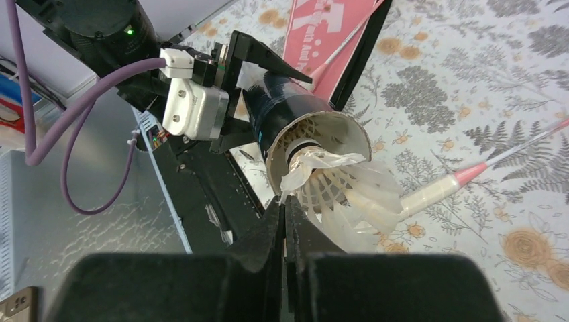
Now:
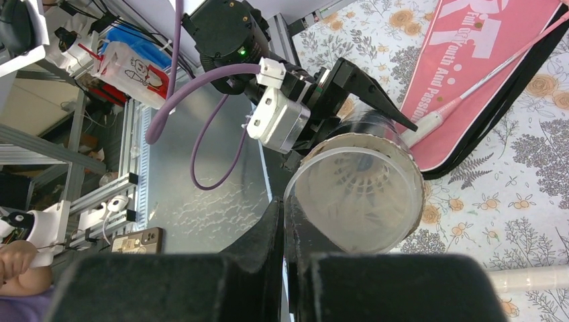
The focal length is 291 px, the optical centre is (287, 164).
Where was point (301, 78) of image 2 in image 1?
moved
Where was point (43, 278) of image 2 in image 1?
out of view
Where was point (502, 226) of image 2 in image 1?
[392, 162]
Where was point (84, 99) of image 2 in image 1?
out of view
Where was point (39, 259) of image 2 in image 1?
out of view
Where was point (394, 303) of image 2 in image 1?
on the gripper
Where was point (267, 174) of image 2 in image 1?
[163, 183]
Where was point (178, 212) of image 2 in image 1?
[59, 259]
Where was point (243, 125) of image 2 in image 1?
[130, 140]
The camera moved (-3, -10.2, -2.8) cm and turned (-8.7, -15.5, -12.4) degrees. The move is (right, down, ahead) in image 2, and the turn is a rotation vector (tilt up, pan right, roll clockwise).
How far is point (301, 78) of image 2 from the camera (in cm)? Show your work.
Match in image 1: it moved, so can't triangulate
Estimated depth ≈ 22.1 cm
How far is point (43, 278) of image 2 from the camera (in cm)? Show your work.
Match in image 1: out of view, so can't triangulate
Estimated depth ≈ 78.6 cm
